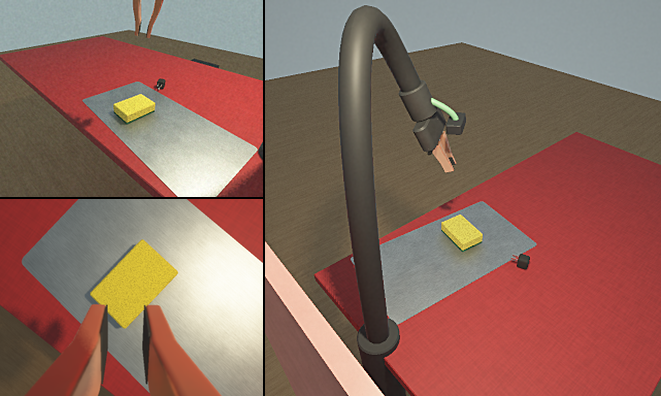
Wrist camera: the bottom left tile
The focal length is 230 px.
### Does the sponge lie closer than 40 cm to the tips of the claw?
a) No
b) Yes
b) Yes

